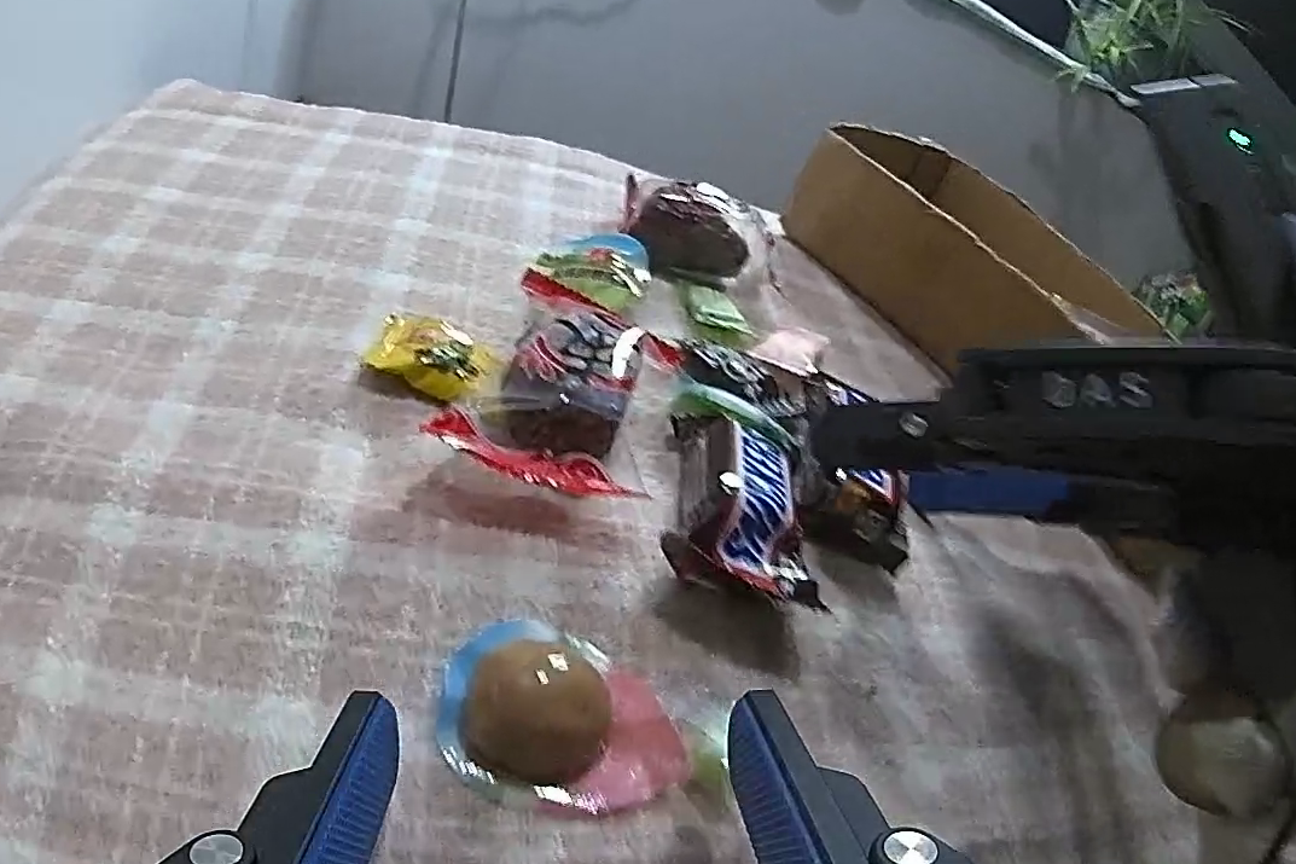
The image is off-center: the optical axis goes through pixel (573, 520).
1. If the camera's axes are x right, y down, z forward, what are the coordinates of the round brown sweet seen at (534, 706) relative to the camera, in m?
(-0.006, 0.035, 0.133)
2. Compute the position of the plant relative to the camera in m. Axis convention: x right, y down, z forward.
(0.596, -0.516, 0.504)
